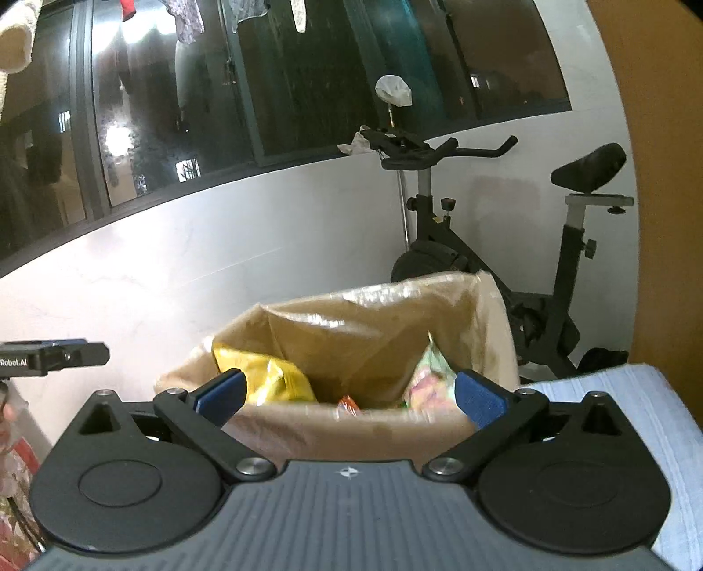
Operator: Let me know the depth of point x=353, y=85. (in mm)
Robot: 1455 millimeters
Operator: distance point x=611, y=308 and point x=420, y=366
(in mm)
Robot: 970 millimeters
Operator: Which of these is closer to the viewer: point x=611, y=308 or point x=436, y=114?
Robot: point x=611, y=308
Operator: How far is point x=182, y=157 to point x=436, y=114? (in mm)
Robot: 1171 millimeters
